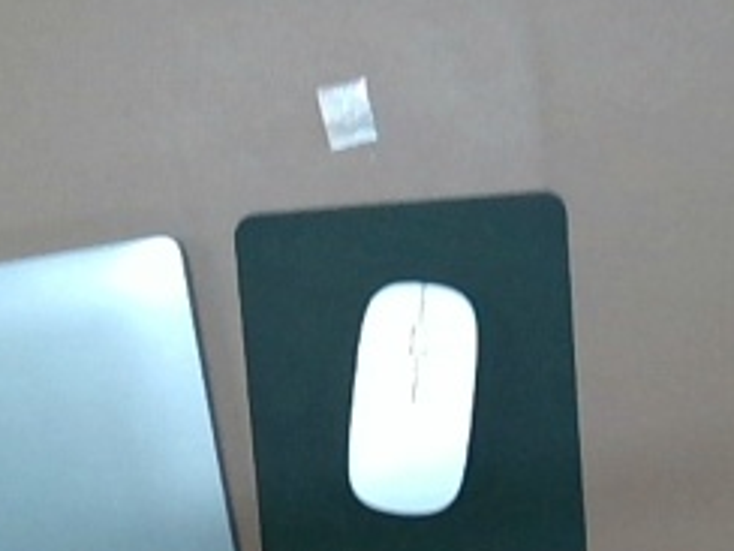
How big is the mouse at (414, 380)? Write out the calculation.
Real size ~ 11.5 cm
Endpoints: (401, 516), (424, 285)
Size in the image = sqrt((424 - 401)**2 + (516 - 285)**2) = 232 px
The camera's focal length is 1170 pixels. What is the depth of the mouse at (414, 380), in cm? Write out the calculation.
Depth = focal length * real size / size in the image = 1170 * 11.5 / 232 = 58.0 cm
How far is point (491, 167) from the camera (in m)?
0.570
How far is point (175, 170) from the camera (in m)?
0.572
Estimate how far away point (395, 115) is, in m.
0.568
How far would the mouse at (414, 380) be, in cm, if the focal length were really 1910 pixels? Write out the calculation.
Depth = focal length * real size / size in the image = 1910 * 11.5 / 232 = 94.7 cm
